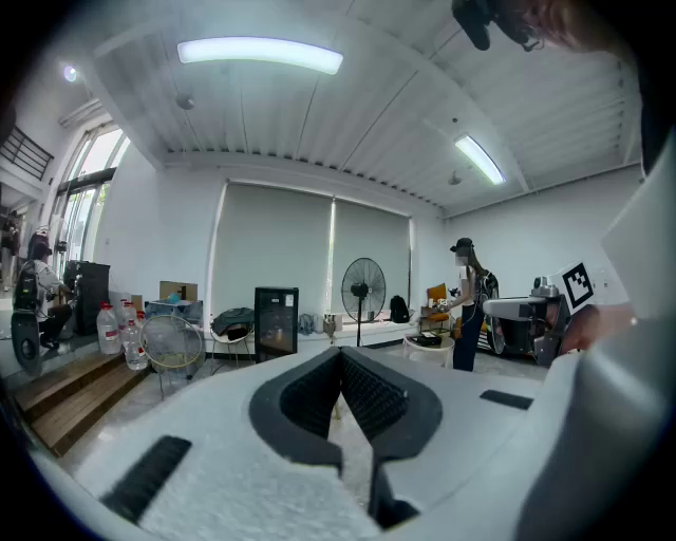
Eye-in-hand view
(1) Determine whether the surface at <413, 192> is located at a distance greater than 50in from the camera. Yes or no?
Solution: yes
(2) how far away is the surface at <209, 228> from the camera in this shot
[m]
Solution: 1.808m
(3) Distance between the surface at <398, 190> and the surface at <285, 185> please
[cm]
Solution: 211.5cm
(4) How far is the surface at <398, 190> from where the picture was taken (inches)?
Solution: 112.1in
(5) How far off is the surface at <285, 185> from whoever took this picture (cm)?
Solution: 232.8cm
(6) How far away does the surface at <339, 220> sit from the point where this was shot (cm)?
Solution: 272.2cm
